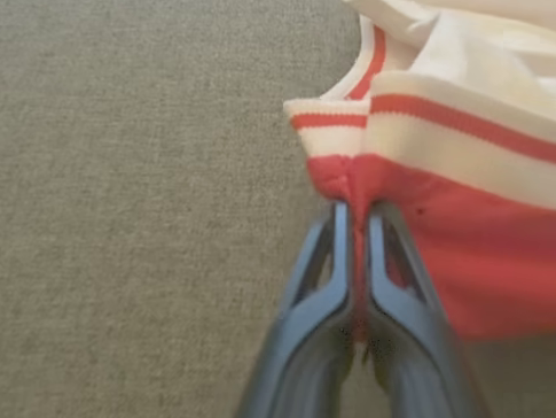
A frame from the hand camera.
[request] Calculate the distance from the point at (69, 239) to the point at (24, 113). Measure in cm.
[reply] Looks like 5.1 cm.
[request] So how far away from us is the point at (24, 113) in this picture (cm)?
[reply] It's roughly 18.2 cm from the lens.
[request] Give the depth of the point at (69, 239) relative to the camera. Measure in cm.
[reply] Close to 15.7 cm.
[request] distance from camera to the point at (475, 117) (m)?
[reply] Its depth is about 0.106 m.
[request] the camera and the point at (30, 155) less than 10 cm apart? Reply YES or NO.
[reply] NO
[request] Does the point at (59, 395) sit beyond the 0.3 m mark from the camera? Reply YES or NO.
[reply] NO
